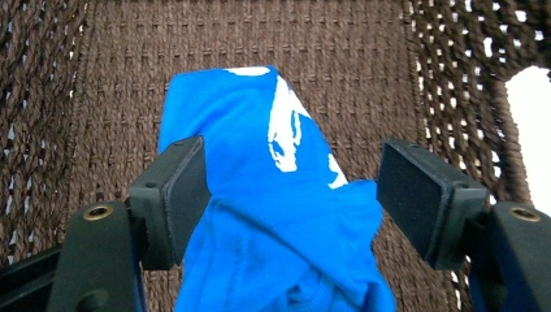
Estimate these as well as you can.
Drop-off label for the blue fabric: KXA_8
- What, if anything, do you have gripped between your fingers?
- Nothing appears to be gripped, as your fingers are open on either side of the blue fabric.
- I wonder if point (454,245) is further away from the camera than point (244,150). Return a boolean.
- false
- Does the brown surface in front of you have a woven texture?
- Yes, the brown surface has a woven texture.
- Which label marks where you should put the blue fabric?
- KXA_8
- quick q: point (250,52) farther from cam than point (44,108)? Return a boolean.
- true
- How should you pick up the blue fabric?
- Pinch a fold of the fabric gently and lift it slowly, taking care not to snag the woven surface beneath.
